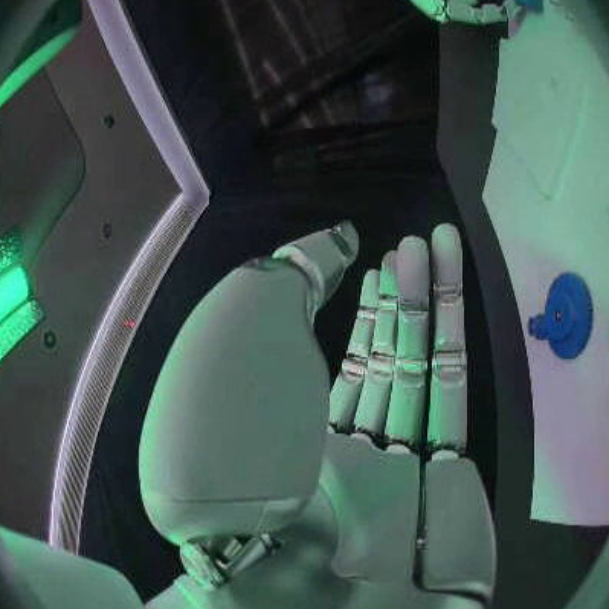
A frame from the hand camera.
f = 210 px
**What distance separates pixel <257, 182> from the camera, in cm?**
The depth is 127.1 cm.

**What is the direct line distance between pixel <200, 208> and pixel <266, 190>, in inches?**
Around 24.3 in, point to point.

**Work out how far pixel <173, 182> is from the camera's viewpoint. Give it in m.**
Pixel <173, 182> sits about 1.223 m away.

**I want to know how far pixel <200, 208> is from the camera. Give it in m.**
Approximately 1.420 m.

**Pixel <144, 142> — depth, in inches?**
Approximately 38.4 in.

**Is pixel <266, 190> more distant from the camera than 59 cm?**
Yes

